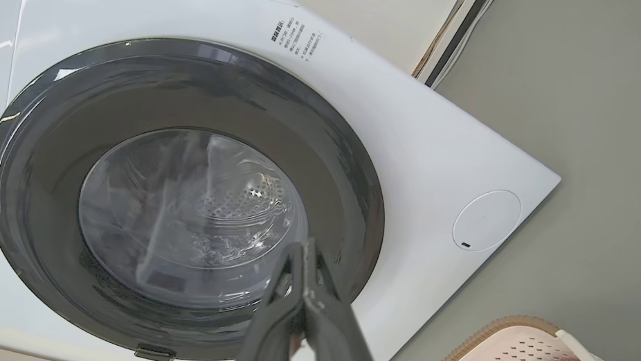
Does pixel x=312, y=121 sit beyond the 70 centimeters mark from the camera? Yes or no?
no
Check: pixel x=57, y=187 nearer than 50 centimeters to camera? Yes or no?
yes
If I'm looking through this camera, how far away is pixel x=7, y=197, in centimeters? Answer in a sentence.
The range from the camera to pixel x=7, y=197 is 31.4 centimeters.
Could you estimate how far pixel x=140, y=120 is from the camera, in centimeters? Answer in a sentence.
The distance from the camera to pixel x=140, y=120 is 32.3 centimeters.
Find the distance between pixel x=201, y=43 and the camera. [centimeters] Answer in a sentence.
Seen from the camera, pixel x=201, y=43 lies at a depth of 30.4 centimeters.
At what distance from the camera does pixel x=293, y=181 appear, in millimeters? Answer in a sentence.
In camera coordinates, pixel x=293, y=181 has a depth of 370 millimeters.
